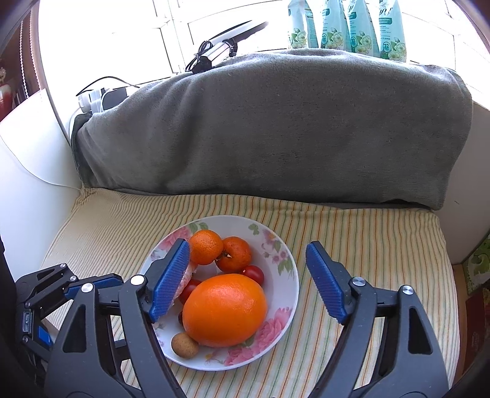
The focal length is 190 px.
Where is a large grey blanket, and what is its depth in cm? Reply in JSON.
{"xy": [317, 126], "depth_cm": 18.1}
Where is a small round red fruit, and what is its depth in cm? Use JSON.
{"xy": [254, 272], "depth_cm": 17.7}
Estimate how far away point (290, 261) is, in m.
0.17
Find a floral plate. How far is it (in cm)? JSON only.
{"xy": [271, 254], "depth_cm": 18.8}
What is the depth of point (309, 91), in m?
0.16
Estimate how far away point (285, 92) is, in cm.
16.8
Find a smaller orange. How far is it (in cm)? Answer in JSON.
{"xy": [205, 243], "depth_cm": 16.6}
